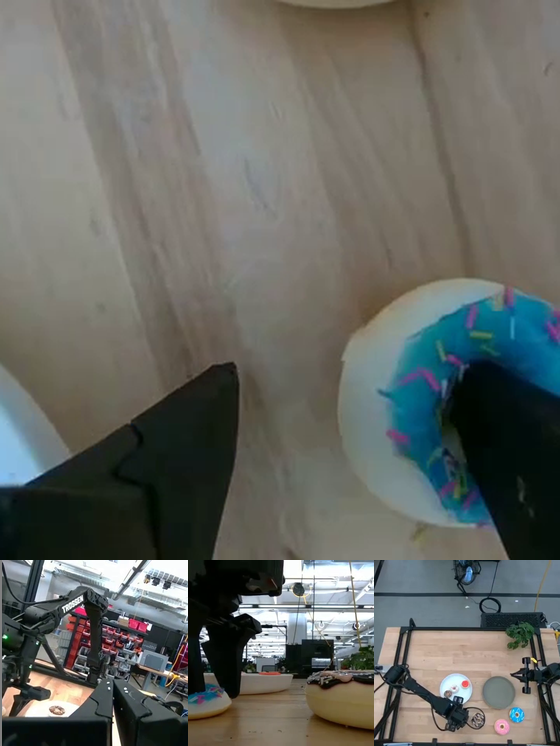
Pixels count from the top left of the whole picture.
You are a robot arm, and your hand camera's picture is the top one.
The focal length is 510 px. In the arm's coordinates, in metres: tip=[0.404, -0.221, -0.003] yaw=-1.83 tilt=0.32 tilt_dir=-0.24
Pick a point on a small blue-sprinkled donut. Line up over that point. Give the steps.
Small blue-sprinkled donut: at (477, 336)
Spot straight below the gripper: (342, 373)
Offset right in the image ≈ 0.023 m
Offset up in the image ≈ 0.009 m
Image right, in the arm's axes = (cos(yaw), sin(yaw)) = (cos(-1.83), sin(-1.83)) = (-0.256, -0.967)
Image up, in the arm's axes = (-sin(yaw), cos(yaw)) = (0.967, -0.256)
Move = offset right × image right + offset up × image up = 0.023 × (-0.256, -0.967) + 0.009 × (0.967, -0.256) = (0.003, -0.025) m
Goal = tip + move = (0.404, -0.221) + (0.003, -0.025) = (0.407, -0.246) m
Distance to move = √(0.003² + (-0.025)²) = 0.025 m
Lined up before moving (within 0.02 m)? 0.025 ≥ 0.02, so no
